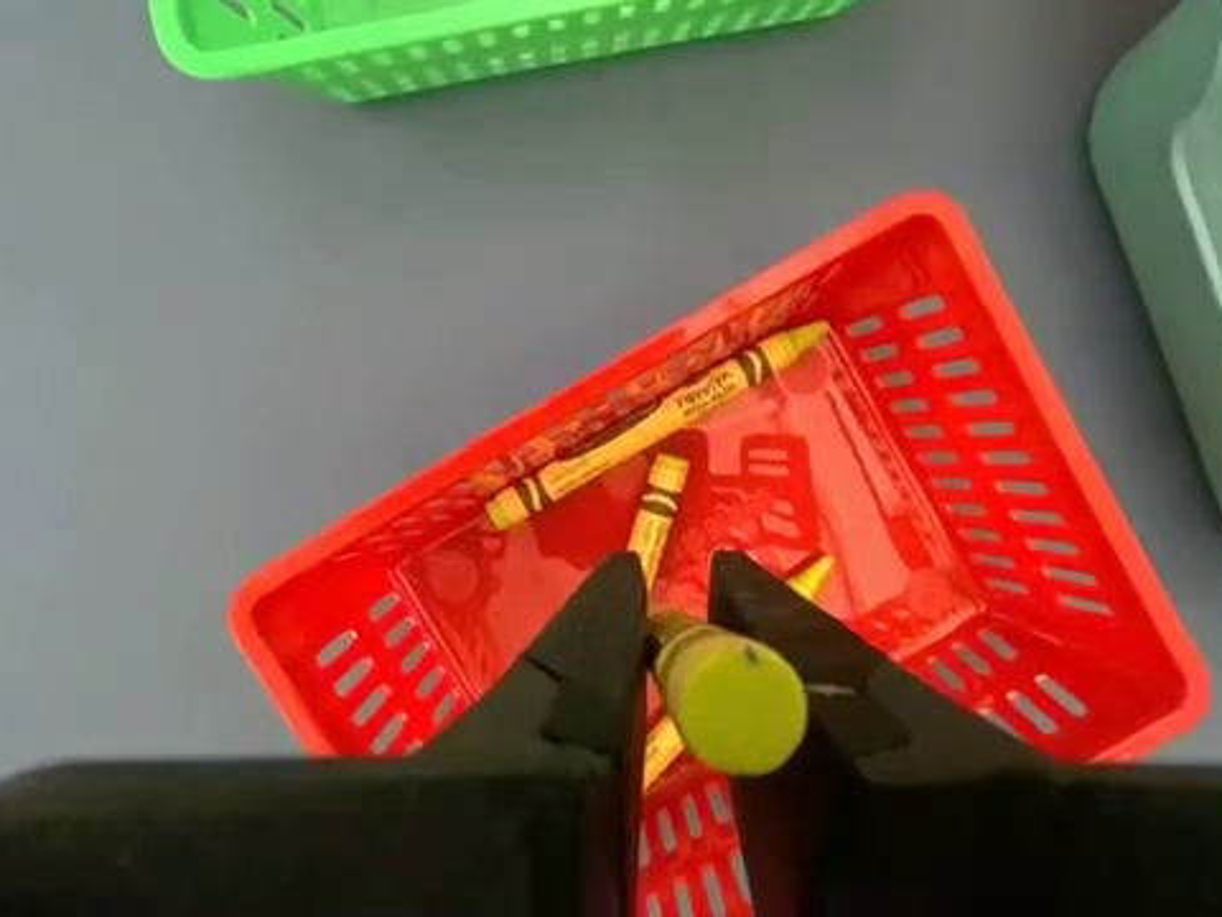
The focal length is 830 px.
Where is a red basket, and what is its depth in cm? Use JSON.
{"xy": [902, 462], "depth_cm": 20.4}
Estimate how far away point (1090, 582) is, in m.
0.162
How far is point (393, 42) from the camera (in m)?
0.143
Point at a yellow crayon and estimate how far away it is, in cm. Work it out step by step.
Location: (767, 357)
Opposite edges: (489, 519), (826, 323)
Size in pixels = √((826 - 489)² + (519 - 323)²) = 390 px
Actual size ≈ 9.2 cm
Depth = focal length × actual size / size in pixels = 830 × 9.2 / 390 = 19.6 cm
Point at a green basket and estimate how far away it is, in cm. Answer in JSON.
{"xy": [370, 49], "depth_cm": 14.4}
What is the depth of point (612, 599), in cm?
8.6
